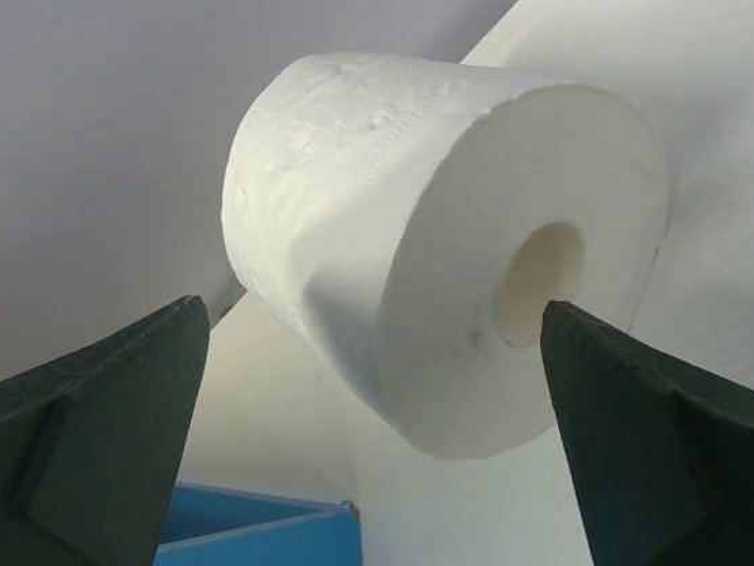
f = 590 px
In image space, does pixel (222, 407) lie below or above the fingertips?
Below.
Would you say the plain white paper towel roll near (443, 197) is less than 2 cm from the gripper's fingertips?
No.
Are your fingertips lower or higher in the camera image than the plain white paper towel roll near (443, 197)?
Lower.
